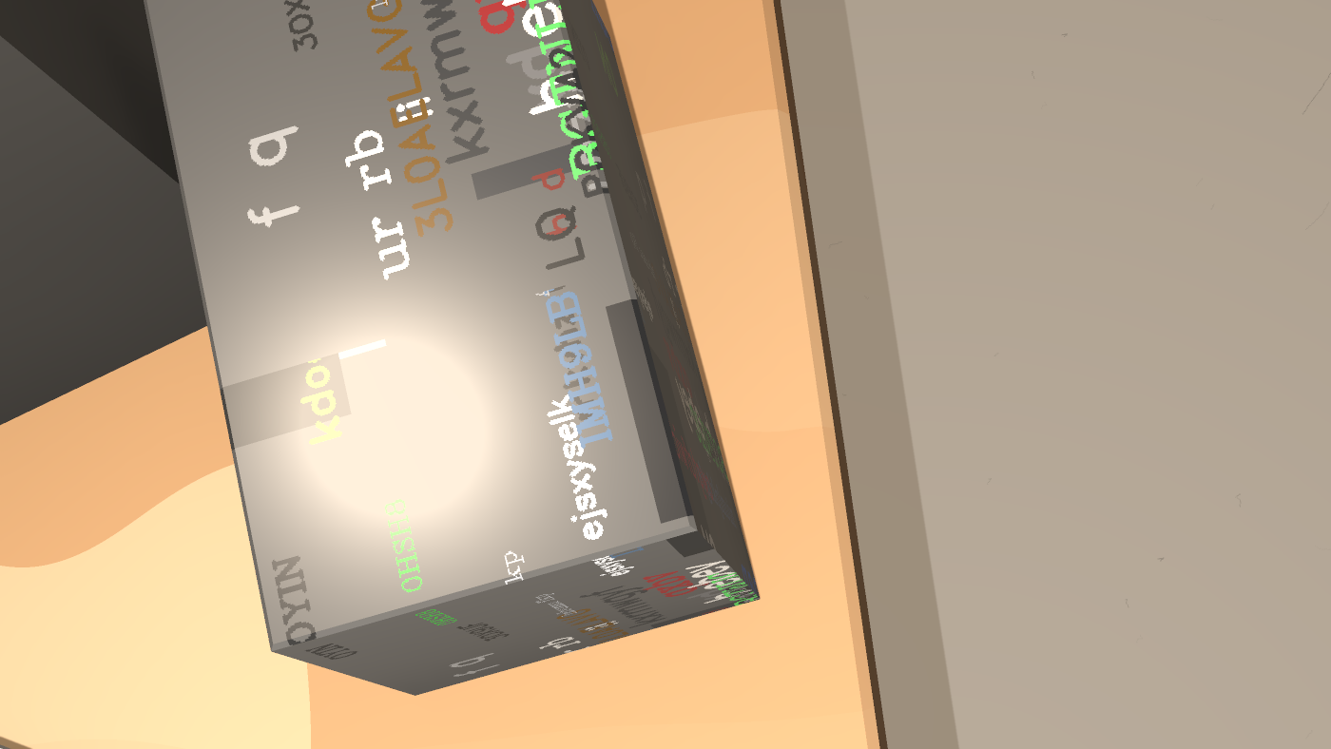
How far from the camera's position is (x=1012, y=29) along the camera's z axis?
1359mm

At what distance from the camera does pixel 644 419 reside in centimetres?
29.1

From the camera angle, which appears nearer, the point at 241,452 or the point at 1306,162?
the point at 241,452

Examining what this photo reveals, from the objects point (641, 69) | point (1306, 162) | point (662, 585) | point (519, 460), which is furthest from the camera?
point (1306, 162)

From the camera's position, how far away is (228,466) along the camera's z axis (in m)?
0.380

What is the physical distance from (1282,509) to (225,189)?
3.450 feet

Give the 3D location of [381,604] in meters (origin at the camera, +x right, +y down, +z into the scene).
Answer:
(-0.041, 0.033, 0.291)

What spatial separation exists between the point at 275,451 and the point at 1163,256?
1.079 m

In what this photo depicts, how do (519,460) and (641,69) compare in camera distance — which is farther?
(641,69)

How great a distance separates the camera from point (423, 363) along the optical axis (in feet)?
0.979

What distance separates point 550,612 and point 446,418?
0.041 meters

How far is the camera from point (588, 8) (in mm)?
357

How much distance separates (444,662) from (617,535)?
63mm

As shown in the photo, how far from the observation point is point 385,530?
0.293 metres

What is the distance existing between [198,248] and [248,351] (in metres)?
0.019

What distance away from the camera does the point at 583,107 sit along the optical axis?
0.998ft

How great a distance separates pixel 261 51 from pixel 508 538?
0.290ft

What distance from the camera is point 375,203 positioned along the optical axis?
1.004 feet

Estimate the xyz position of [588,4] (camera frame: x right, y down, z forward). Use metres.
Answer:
(-0.014, -0.066, 0.359)

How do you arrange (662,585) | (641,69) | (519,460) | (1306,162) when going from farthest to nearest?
(1306,162)
(641,69)
(662,585)
(519,460)

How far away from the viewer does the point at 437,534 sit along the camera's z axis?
0.292 m

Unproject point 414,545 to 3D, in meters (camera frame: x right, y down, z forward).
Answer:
(-0.036, 0.025, 0.292)
